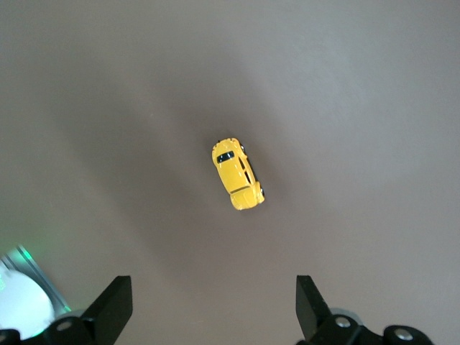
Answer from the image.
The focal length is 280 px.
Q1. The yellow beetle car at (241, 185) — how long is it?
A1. about 10.7 centimeters

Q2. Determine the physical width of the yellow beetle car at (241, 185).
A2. about 4.6 centimeters

